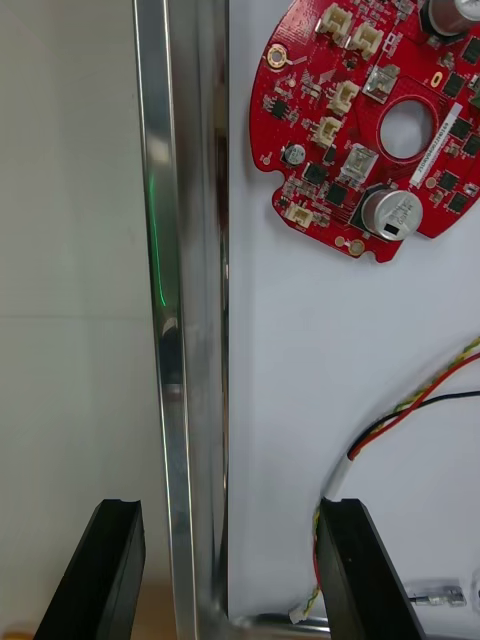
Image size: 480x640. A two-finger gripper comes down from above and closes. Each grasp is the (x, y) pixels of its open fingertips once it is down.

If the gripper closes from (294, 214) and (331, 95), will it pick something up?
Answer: No

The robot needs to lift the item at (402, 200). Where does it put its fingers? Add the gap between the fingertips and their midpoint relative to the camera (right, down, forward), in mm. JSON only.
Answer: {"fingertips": [[362, 263], [403, 155]], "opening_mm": 38, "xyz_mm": [53, -38, 138]}

